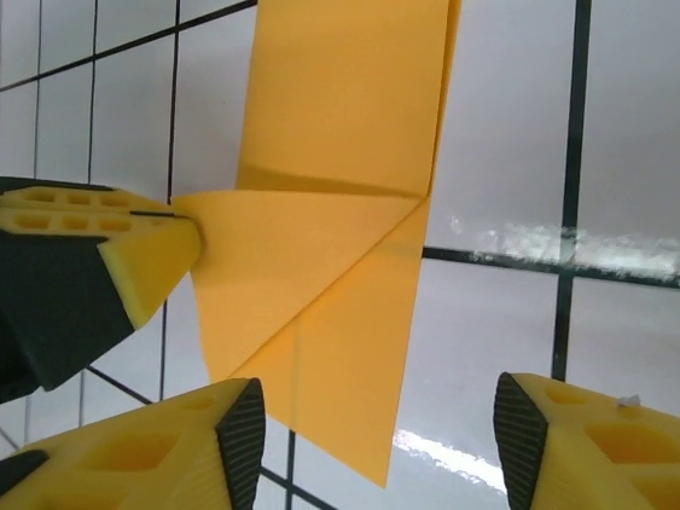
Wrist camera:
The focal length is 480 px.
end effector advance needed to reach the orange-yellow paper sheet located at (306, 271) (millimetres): 86
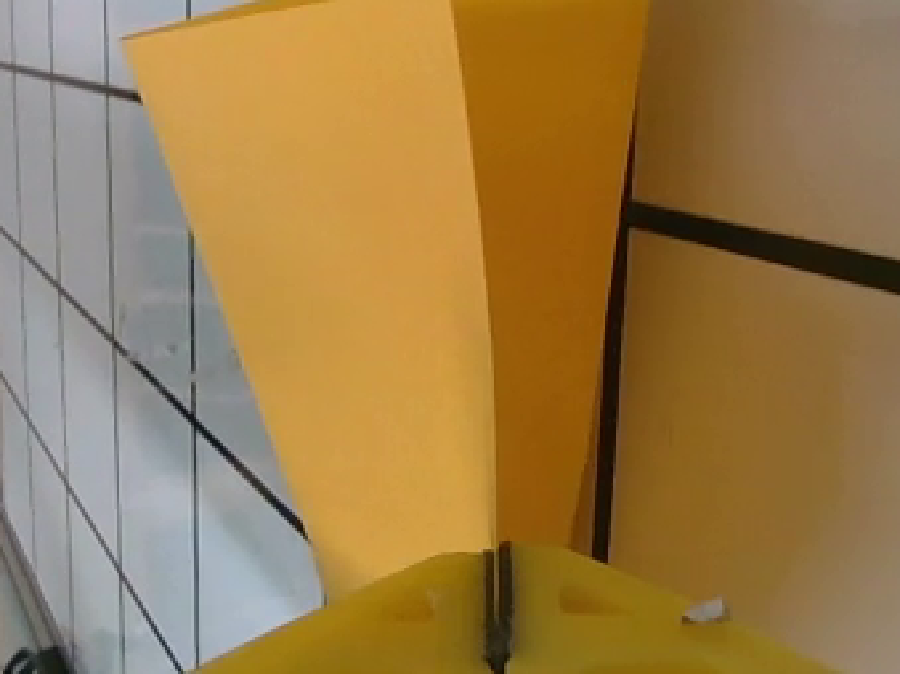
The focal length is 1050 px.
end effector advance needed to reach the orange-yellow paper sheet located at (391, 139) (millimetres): 50
